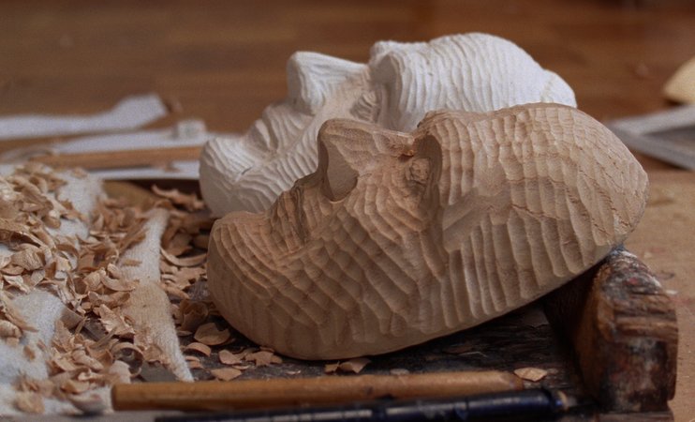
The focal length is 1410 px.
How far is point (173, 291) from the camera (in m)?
0.827
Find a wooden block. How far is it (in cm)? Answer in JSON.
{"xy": [620, 334], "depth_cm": 68.8}
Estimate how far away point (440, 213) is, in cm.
71.1
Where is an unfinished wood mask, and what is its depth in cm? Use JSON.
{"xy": [425, 228], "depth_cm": 71.8}
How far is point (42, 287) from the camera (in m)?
0.787
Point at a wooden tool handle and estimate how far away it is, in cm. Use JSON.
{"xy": [305, 391], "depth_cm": 69.2}
